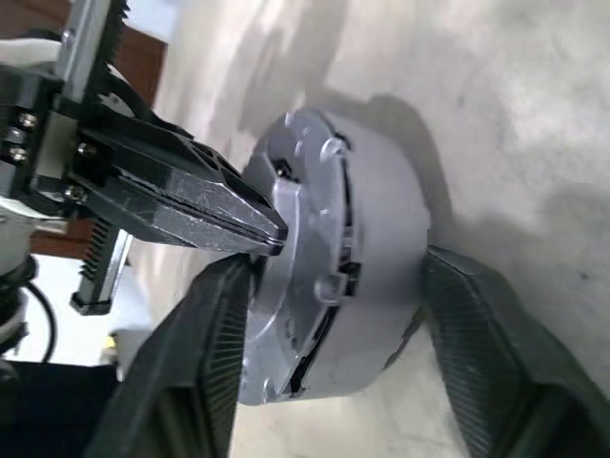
In this image, which is closer: the spot at column 268, row 15 or the spot at column 459, row 69?
Answer:
the spot at column 459, row 69
Which has the larger distance to the camera, the spot at column 35, row 193 or the spot at column 258, row 143?
Answer:
the spot at column 258, row 143
When you look at this picture and think about how far things are from the camera, which would you say is nearer, the spot at column 402, row 144 or the spot at column 393, row 188?
Answer:
the spot at column 393, row 188
Give me the depth of the spot at column 334, row 182.
Answer:
approximately 89 mm
What is the true 3D distance from the spot at column 258, row 143 to the spot at column 334, row 182?
Answer:
approximately 53 mm
Roughly how far is the spot at column 35, row 193 from the spot at column 459, row 69 in the actual scene?
Answer:
approximately 126 mm
